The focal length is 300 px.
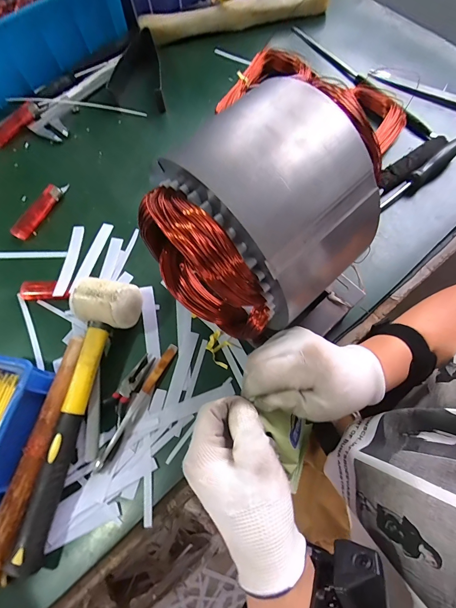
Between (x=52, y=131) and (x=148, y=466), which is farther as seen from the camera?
(x=52, y=131)

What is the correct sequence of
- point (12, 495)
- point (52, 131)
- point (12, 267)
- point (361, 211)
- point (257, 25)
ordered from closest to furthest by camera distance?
point (361, 211) → point (12, 495) → point (12, 267) → point (52, 131) → point (257, 25)

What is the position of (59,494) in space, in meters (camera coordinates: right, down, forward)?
(-0.161, 0.188, 0.285)

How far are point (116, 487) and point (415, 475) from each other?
27.2 centimetres

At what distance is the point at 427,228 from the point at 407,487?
34.6 cm

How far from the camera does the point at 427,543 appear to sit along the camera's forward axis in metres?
0.16

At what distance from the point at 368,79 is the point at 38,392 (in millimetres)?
677

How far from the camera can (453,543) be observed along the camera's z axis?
14.9cm

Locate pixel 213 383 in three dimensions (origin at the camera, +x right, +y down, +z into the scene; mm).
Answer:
(-15, 93, 331)

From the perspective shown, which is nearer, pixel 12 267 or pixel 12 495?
pixel 12 495

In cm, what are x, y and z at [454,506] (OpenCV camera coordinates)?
(14.0, 12.6, 16.0)

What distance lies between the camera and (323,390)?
0.21 m

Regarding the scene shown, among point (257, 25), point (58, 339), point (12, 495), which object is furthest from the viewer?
point (257, 25)

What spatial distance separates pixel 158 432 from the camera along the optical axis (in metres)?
0.31

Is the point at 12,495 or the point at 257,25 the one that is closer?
the point at 12,495

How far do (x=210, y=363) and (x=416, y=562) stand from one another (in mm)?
244

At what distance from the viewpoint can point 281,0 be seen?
600 mm

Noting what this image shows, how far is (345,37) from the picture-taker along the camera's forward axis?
0.69m

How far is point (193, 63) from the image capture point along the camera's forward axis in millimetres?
573

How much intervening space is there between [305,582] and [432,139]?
59.3 cm

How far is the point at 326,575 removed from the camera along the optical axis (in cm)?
18.0

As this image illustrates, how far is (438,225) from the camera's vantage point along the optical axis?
15.81 inches

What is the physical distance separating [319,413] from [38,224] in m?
0.43
